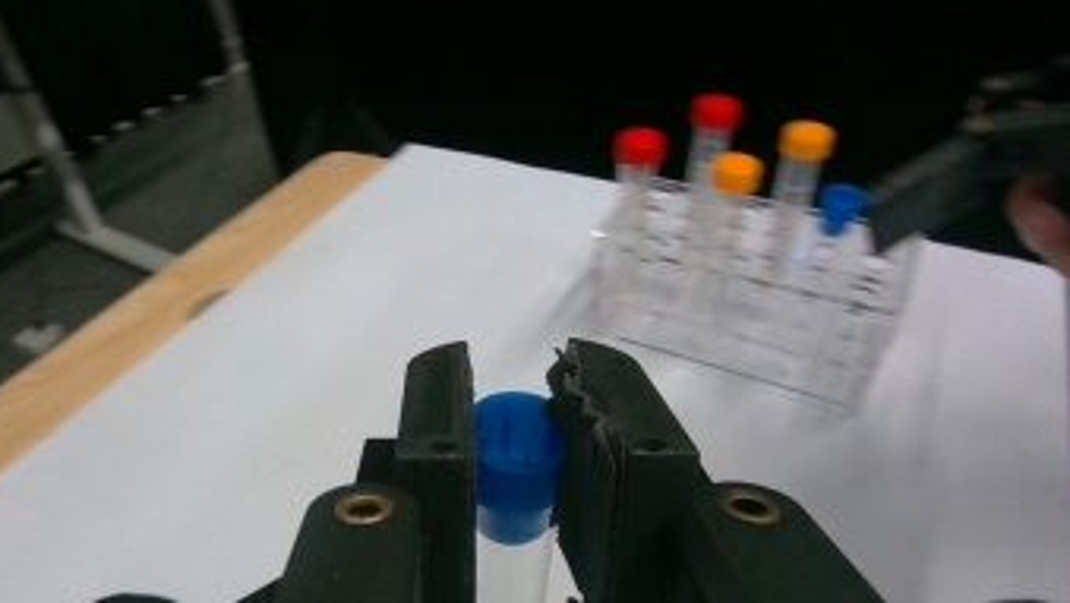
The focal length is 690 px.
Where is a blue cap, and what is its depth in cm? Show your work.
Position in the image: (519, 440)
Edges: (516, 392), (522, 540)
Size in pixels = √((522 - 516)² + (540 - 392)²) = 148 px
Real size ≈ 2.1 cm
Depth = focal length × real size / size in pixels = 690 × 2.1 / 148 = 9.8 cm
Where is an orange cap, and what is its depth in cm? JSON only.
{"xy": [806, 137], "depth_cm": 34.2}
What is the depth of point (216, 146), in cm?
211.4
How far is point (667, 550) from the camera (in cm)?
7.8
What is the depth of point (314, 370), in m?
0.425
